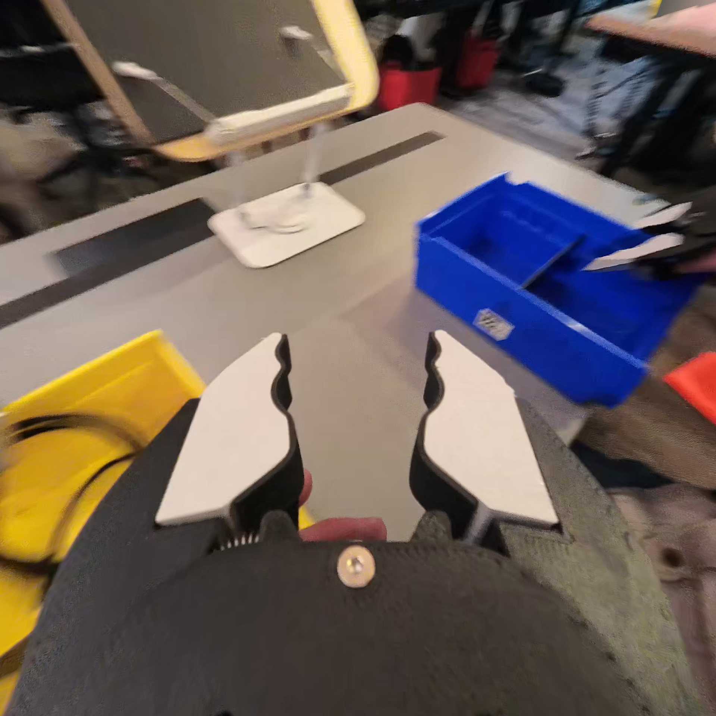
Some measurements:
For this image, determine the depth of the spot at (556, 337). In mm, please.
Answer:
314 mm.
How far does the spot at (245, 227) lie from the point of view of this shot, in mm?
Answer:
510 mm.
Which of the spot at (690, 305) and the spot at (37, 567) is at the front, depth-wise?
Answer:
The spot at (37, 567).
